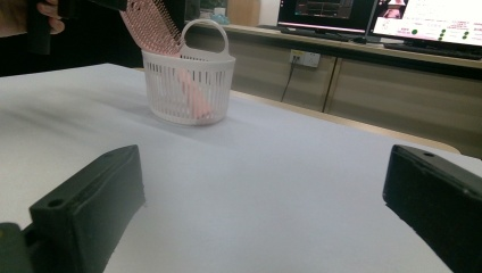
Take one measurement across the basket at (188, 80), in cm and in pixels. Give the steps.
Real size ≈ 12.7 cm
Edges: (145, 78), (233, 68)
Apparent size = √((233 - 145)² + (78 - 68)²) = 89 px
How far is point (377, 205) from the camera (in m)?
0.240
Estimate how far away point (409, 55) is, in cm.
115.8
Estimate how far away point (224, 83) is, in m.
0.350
